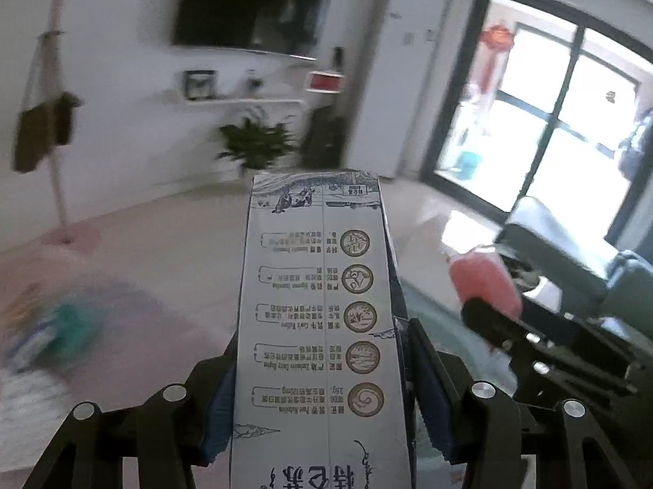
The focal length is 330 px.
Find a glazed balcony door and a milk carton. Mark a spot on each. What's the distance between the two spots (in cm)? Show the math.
Glazed balcony door: pixel (558, 111), depth ≈ 200.0 cm
Milk carton: pixel (320, 322), depth ≈ 10.6 cm
Offset across the image ≈ 222.3 cm
Depth offset = 200.0 - 10.6 = 189.4 cm
Distance = sqrt(offset across the image^2 + depth offset^2) = sqrt(222.3^2 + 189.4^2) = 292.0 cm
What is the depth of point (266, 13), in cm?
147.5
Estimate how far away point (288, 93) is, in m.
2.025
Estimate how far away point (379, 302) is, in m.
0.109
